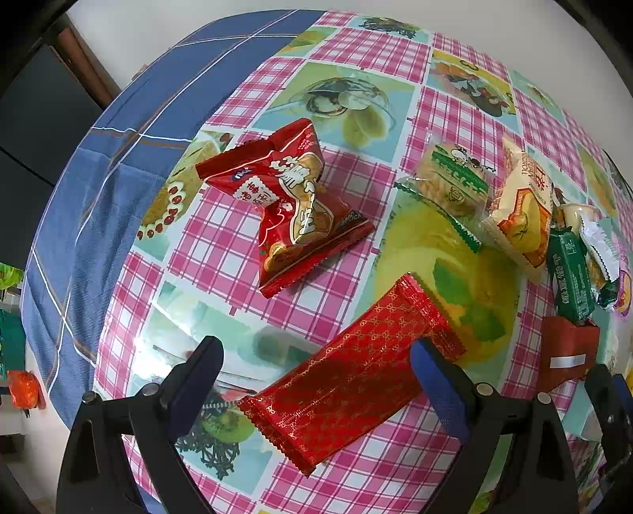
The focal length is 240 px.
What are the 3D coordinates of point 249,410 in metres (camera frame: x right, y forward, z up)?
(-0.035, 0.111, -0.074)

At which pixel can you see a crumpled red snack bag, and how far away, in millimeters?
(292,206), 113 millimeters

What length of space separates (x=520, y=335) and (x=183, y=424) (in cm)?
19.5

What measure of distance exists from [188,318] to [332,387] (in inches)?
3.75

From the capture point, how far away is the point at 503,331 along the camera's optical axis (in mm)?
121

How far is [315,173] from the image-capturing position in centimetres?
10.4

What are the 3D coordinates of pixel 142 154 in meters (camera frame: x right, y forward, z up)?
(-0.168, 0.171, 0.114)

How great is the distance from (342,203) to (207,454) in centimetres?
17.8

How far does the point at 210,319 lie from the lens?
5.29 inches

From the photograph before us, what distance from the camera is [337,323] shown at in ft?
0.426

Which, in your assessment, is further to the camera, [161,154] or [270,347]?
[161,154]

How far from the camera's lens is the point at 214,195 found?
15.3 cm

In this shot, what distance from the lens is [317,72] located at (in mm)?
177

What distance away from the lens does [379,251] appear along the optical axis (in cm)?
13.8

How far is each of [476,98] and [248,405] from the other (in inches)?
12.81

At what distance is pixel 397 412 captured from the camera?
0.116 m

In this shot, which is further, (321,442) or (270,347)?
(270,347)

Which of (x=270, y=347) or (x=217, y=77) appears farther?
(x=217, y=77)
